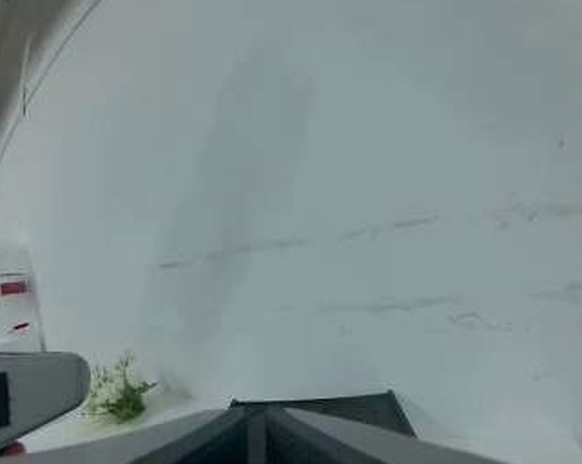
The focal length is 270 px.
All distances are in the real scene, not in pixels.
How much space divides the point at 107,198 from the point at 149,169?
190mm

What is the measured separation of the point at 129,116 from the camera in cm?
59.8

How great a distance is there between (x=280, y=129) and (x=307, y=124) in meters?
0.045

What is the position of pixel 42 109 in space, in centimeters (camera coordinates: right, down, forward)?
(-109.9, -61.3, 93.4)

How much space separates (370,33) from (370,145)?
17.6 cm

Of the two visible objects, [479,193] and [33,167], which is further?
[33,167]

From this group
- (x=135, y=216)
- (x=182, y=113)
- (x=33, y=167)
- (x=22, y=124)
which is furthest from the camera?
(x=22, y=124)

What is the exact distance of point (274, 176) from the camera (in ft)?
1.391

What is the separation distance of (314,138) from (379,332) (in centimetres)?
28.6

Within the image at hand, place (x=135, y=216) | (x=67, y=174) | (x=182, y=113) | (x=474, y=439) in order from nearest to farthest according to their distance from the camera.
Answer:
(x=474, y=439) → (x=182, y=113) → (x=135, y=216) → (x=67, y=174)

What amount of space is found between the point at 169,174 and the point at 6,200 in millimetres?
1723

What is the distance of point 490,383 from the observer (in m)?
0.284

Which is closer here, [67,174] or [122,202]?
[122,202]

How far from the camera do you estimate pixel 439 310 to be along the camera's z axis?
320 mm

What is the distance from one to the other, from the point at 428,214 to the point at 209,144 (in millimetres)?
375

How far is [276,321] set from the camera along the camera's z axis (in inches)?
16.30

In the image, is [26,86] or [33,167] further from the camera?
[26,86]

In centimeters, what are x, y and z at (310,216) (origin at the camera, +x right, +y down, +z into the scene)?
(2.9, -2.2, 39.7)

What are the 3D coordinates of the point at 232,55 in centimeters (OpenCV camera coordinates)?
(-9.8, -33.0, 46.8)

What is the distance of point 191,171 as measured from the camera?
19.64 inches

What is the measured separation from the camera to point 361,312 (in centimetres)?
36.1

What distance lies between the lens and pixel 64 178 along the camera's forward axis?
2.518ft

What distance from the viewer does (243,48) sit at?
0.458m
